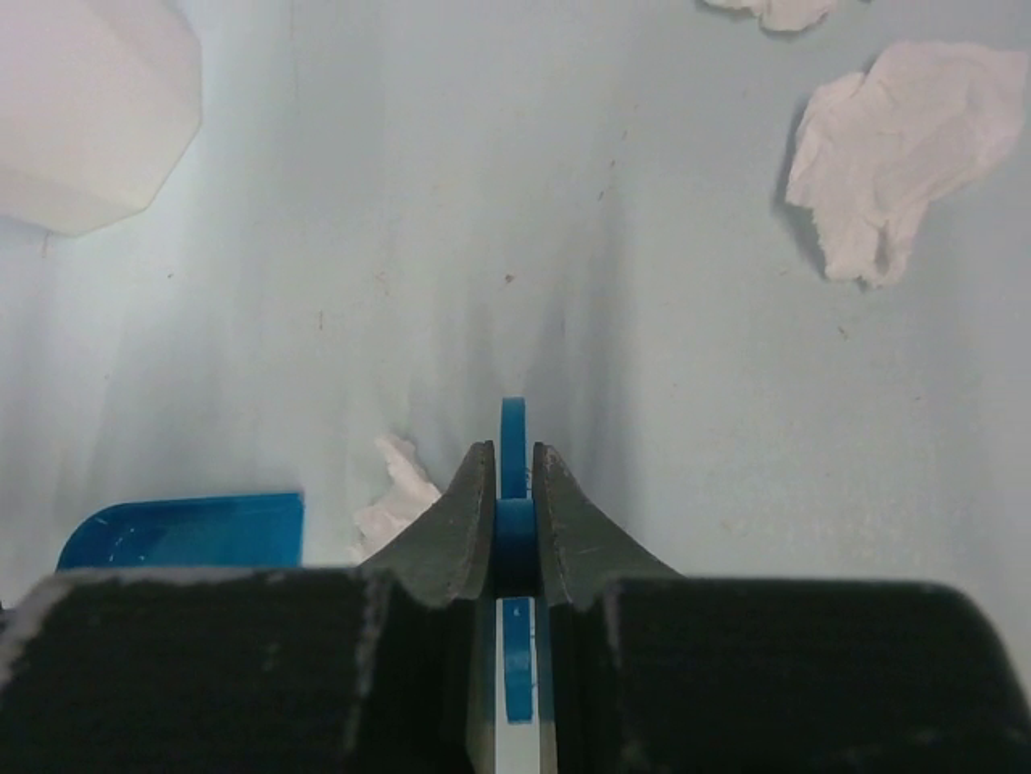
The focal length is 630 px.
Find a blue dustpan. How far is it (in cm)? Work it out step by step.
Position in the image: (248, 531)
Edge pixels: (72, 534), (301, 529)
Size in pixels = √((301 − 72)² + (534 − 529)²) = 229 px
Actual size ≈ 11.8 cm
Depth = focal length × actual size ÷ size in pixels = 630 × 11.8 ÷ 229 = 32.5 cm
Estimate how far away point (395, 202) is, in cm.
32.6
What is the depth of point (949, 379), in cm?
22.6
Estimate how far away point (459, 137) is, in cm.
32.1
